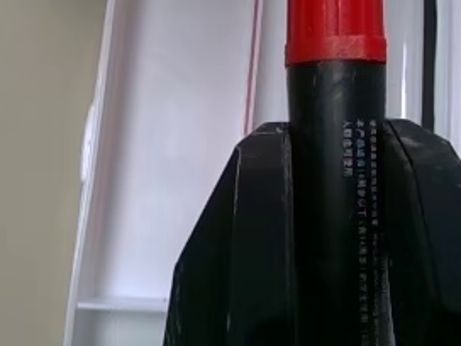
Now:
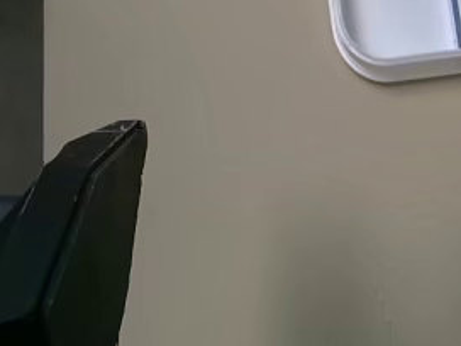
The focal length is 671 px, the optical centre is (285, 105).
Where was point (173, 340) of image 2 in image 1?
out of view
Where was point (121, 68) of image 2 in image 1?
out of view
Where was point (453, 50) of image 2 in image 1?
out of view
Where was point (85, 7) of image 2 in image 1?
out of view
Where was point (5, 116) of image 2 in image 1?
out of view
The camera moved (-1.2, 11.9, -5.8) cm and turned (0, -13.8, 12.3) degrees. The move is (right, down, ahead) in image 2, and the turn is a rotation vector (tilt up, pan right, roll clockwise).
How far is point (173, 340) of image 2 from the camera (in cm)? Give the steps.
Same point in image 1: out of view, so can't triangulate
Depth by eye: about 20.0 cm
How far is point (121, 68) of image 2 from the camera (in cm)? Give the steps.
Same point in image 1: out of view, so can't triangulate
Depth by eye: about 22.1 cm
